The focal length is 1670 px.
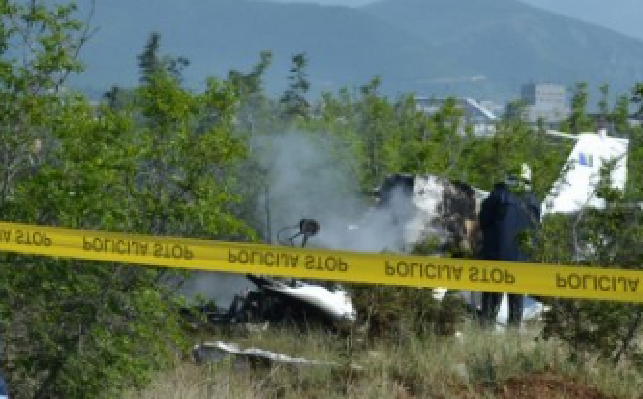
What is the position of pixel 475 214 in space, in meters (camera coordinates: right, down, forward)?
(1.83, 0.17, 19.88)

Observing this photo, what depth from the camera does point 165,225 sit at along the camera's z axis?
8.16m

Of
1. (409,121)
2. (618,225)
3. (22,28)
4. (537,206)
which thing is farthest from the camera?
(409,121)

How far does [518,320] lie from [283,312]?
2.16 m

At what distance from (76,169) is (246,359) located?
18.6 feet

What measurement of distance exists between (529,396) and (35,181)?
5.29 meters

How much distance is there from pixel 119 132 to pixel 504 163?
557 inches

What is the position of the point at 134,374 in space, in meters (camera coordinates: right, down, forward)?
(-0.88, 0.83, 7.85)

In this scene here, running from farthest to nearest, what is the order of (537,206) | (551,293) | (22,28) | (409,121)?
(409,121)
(537,206)
(22,28)
(551,293)

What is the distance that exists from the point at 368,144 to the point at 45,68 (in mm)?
16894

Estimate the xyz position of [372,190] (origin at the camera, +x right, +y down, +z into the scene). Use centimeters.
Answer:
(64, -11, 2073)

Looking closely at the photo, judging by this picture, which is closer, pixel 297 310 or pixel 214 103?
pixel 214 103

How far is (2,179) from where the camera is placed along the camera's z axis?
8279 mm

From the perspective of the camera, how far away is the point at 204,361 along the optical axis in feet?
44.4

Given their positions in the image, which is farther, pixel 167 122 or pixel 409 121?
pixel 409 121

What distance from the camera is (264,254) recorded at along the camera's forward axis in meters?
7.68

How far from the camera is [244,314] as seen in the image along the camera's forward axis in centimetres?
1588

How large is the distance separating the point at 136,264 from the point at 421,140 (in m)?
18.8

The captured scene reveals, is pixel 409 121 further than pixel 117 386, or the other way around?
pixel 409 121

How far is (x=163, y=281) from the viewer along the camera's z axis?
27.5 ft

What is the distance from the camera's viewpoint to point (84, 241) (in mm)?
7509

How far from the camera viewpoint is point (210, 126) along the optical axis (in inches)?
341

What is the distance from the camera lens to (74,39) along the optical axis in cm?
859
